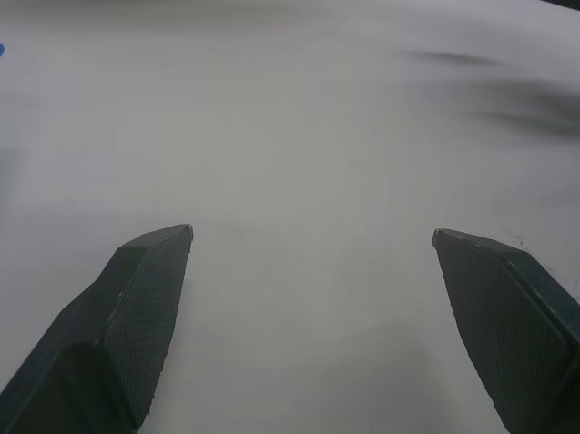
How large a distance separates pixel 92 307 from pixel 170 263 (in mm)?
23

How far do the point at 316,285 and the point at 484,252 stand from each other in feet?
0.168

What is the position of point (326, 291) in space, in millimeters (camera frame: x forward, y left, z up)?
(111, -11, -23)

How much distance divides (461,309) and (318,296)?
41 mm

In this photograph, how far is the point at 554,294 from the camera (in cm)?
6.2

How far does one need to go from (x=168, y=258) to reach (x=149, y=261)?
0.034ft

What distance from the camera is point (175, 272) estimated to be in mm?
85

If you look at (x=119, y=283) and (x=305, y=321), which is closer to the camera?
(x=119, y=283)

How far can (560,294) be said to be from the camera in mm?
62

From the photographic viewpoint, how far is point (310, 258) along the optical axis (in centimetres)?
11.8

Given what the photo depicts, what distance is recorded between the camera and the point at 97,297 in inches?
2.45

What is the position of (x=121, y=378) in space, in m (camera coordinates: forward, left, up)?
(0.060, 0.029, -0.027)

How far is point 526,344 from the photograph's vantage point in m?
0.064

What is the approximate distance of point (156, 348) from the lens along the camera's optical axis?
0.069 meters

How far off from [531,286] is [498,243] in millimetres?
17

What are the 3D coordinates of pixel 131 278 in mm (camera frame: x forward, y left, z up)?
(66, 29, -12)

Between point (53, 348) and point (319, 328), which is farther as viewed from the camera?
point (319, 328)

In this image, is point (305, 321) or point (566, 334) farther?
point (305, 321)

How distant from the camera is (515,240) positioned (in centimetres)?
13.9

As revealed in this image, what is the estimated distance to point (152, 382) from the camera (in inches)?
2.71

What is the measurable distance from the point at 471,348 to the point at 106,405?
0.246ft
